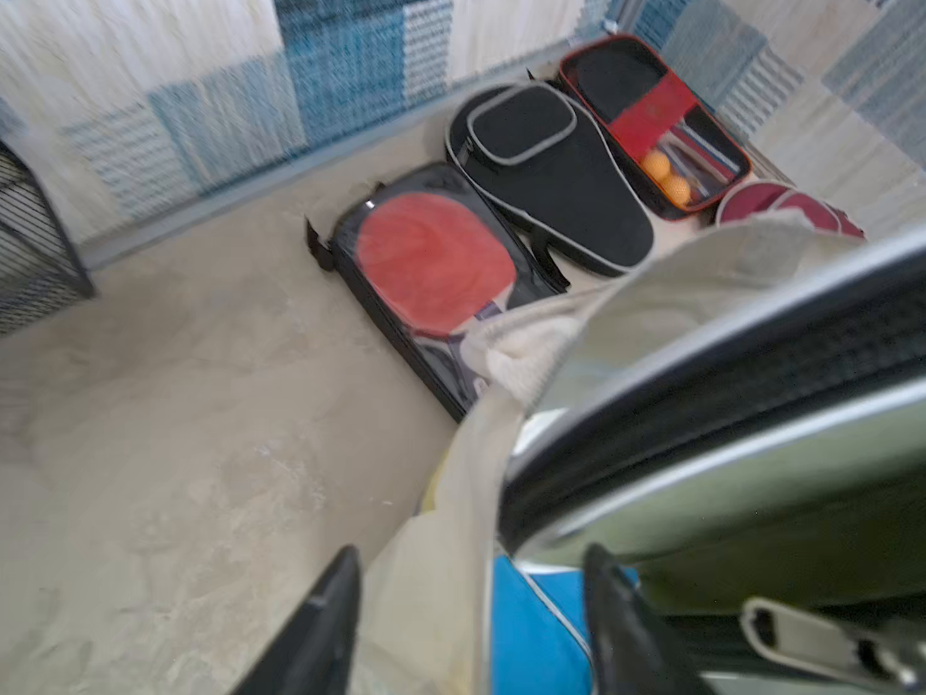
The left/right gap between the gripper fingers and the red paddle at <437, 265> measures 0.037 meters to the left.
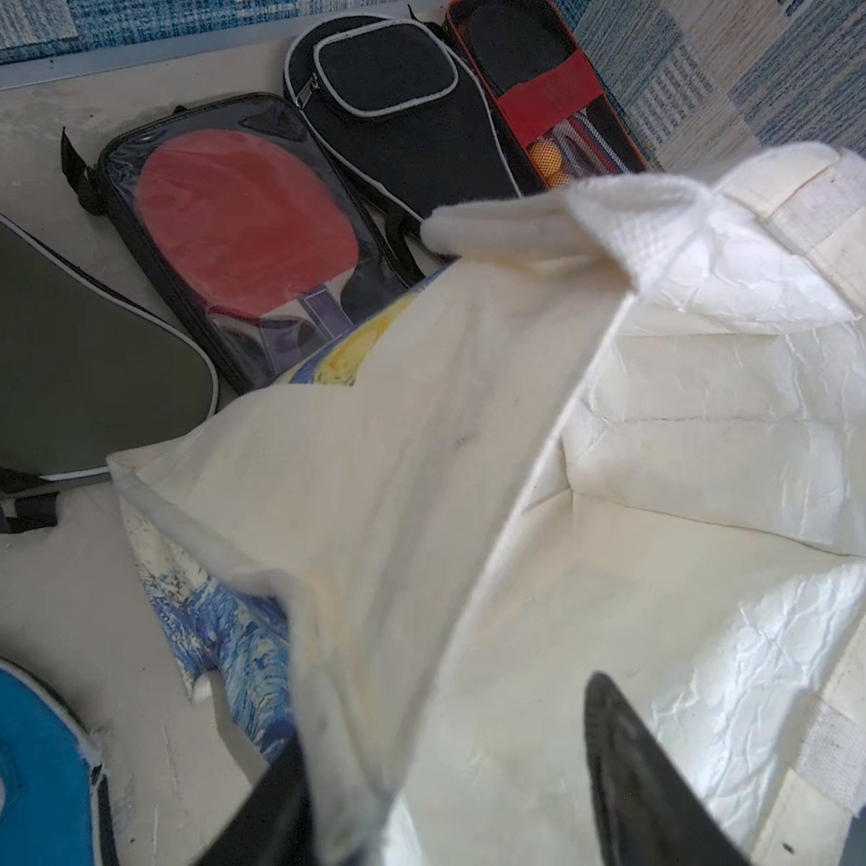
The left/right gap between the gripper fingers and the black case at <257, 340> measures 0.160 meters to the left.
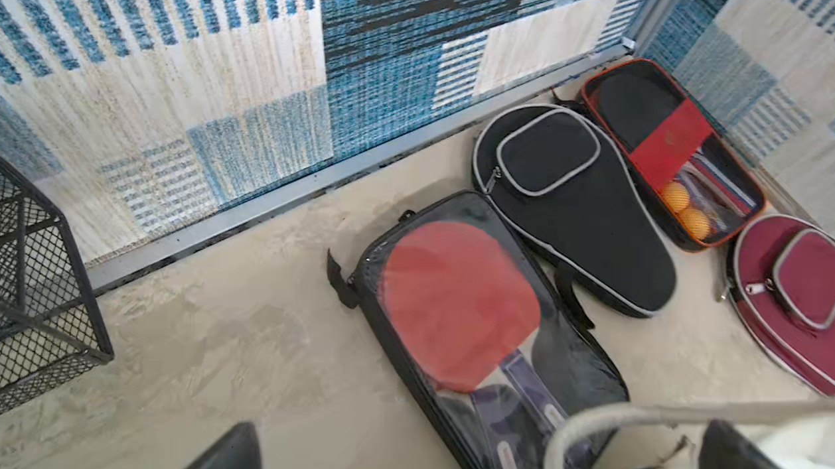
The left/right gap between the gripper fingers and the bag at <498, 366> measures 0.014 meters to the right.
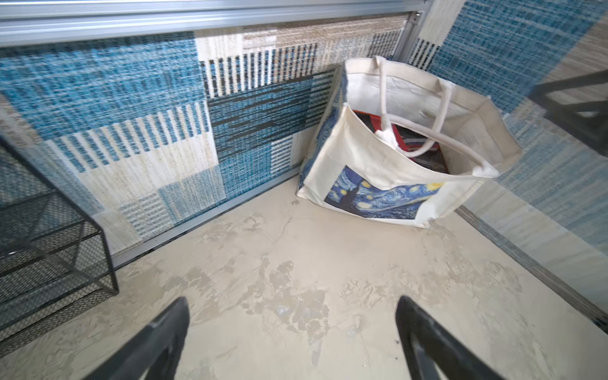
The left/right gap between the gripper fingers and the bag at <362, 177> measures 0.127 meters to the right.
